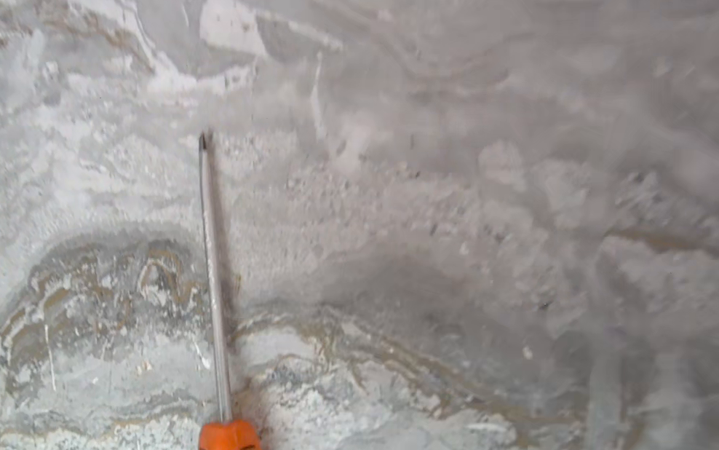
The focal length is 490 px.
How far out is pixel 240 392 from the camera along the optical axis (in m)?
0.173

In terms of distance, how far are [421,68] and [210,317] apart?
11.2 cm

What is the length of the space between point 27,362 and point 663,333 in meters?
0.222

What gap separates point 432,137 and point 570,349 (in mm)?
72

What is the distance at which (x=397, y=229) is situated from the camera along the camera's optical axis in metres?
0.177

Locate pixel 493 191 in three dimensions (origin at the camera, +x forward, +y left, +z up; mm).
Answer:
(177, -39, 10)

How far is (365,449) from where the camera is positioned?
0.554 feet

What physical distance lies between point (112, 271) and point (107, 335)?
0.080ft

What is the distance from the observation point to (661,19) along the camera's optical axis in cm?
18.0

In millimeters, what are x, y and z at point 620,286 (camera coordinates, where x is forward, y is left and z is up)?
(171, -70, -17)

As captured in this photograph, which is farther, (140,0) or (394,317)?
(140,0)

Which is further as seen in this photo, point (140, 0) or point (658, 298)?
point (140, 0)

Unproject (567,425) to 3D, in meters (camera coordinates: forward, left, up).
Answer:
(0.167, -0.056, -0.055)

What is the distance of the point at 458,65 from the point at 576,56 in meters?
0.032

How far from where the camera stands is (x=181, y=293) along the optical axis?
7.03 inches

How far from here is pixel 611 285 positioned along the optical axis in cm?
17.2

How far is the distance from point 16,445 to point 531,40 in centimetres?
24.2

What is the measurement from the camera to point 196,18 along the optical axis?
19.2 cm

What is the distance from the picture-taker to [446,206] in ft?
0.580

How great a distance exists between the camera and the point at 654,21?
0.591 feet
